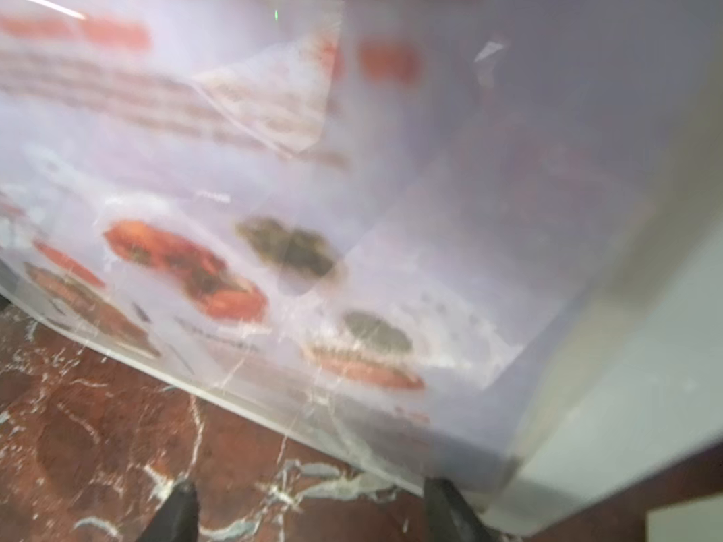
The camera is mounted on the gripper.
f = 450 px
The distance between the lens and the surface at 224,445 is 0.142 metres.
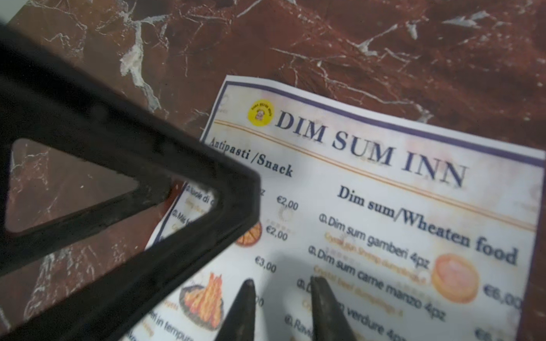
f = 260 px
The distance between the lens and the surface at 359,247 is 0.102 metres.
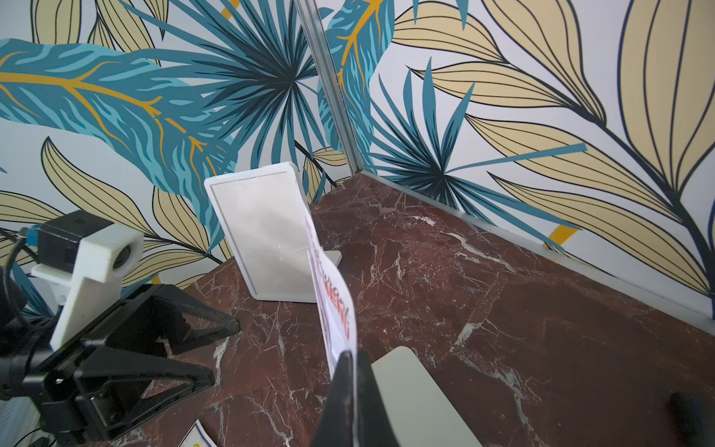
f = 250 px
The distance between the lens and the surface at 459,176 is 0.464 metres.
